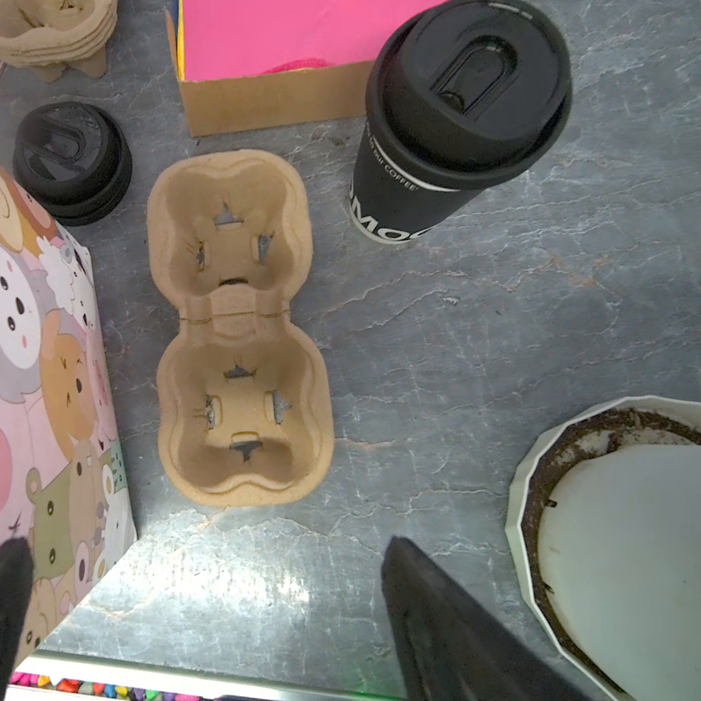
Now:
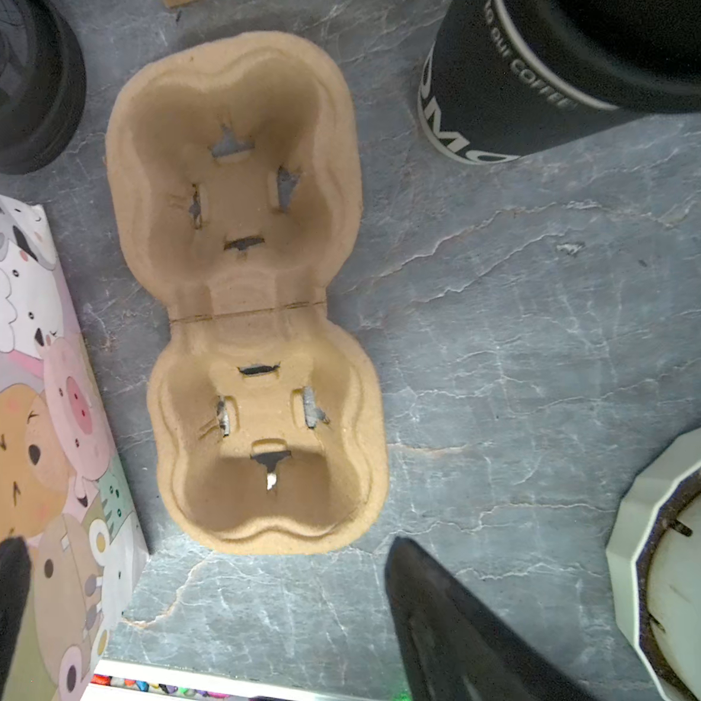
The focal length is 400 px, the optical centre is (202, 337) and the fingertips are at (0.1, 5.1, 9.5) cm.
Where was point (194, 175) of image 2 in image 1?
[201, 236]
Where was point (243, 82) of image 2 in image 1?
[240, 177]
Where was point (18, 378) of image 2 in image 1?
[74, 333]
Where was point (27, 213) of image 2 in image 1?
[80, 247]
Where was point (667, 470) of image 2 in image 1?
[534, 455]
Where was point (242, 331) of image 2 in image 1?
[232, 327]
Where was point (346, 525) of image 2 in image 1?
[303, 478]
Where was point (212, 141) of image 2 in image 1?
[216, 214]
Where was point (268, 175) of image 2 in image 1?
[252, 239]
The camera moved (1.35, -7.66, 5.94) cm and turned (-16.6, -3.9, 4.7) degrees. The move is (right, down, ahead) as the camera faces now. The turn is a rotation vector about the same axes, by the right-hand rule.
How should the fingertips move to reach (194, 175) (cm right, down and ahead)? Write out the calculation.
In image 1: (201, 236)
Lens distortion: small
With the camera's turn undone = (201, 236) rotated by (16.6, 3.9, -4.7) degrees = (215, 98)
Disparity in y = 98 - 175 = -77 px
Pixels from centre = 98 - 337 = -239 px
Depth = (focal length · move down - pixels from centre · move ahead) / disparity = (400 · (-7.66) - (-239) · 5.94) / (-77) = (-3064 - (-1419.66)) / (-77) = -1644.34 / (-77) = 21.4 cm
Right of the camera ≈ -0.5 cm
Down from the camera ≈ -8.1 cm
From the fingertips = (right, down, depth) - fingertips = (-0.5, -8.1, 21.4) - (0.1, 5.1, 9.5) = (-0.6, -13.2, 11.9) cm
Between the fingers? no
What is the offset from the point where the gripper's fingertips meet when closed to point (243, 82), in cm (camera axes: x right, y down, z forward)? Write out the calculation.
In image 1: (240, 177)
Lens distortion: small
With the camera's turn undone = (240, 177) rotated by (16.6, 3.9, -4.7) degrees = (256, 13)
Disparity in y = 13 - 82 = -69 px
Pixels from centre = 13 - 337 = -324 px
Depth = (focal length · move down - pixels from centre · move ahead) / disparity = (400 · (-7.66) - (-324) · 5.94) / (-69) = (-3064 - (-1924.56)) / (-69) = -1139.44 / (-69) = 16.5 cm
Right of the camera ≈ 1.7 cm
Down from the camera ≈ -9.8 cm
From the fingertips = (right, down, depth) - fingertips = (1.7, -9.8, 16.5) - (0.1, 5.1, 9.5) = (1.6, -14.9, 7.0) cm
Between the fingers? no
